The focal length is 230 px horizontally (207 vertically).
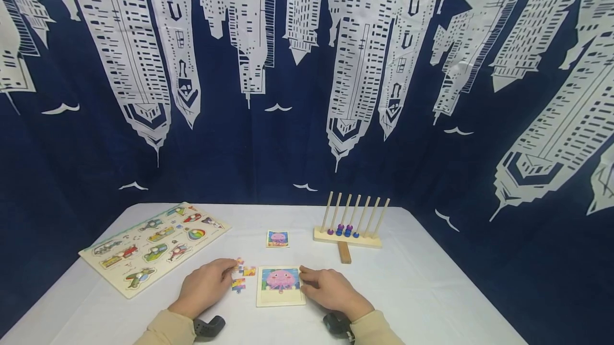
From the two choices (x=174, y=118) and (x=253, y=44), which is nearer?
(x=253, y=44)

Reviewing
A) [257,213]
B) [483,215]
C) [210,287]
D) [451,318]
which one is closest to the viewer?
[210,287]

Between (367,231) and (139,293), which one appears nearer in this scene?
(139,293)

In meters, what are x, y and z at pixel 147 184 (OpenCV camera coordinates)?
(-0.489, 0.040, 0.727)

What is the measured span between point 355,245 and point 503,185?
411 mm

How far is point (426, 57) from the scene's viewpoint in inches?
24.09

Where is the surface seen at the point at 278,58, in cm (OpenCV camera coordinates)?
(-5.6, -32.3, 58.1)

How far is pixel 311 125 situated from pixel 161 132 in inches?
17.19

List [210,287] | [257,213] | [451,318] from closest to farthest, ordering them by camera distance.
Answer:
[210,287], [451,318], [257,213]

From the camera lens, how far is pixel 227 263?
0.539 m

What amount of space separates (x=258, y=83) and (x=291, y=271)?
55.4cm

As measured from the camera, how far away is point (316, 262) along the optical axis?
61.8 cm

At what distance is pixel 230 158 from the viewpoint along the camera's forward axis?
71.1 cm

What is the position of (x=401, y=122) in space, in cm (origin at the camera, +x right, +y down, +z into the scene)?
(30.7, -17.1, 69.9)

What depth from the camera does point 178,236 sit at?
0.648 metres

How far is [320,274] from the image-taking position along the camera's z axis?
0.501 meters

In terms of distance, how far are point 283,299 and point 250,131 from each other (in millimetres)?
493

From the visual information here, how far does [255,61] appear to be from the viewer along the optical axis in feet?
1.906

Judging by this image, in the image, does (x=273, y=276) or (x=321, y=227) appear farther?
(x=321, y=227)

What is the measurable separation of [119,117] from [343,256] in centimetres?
74.3

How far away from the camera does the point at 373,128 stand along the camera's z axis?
685 millimetres

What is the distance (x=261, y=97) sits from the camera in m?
0.634

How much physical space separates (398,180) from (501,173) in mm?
291
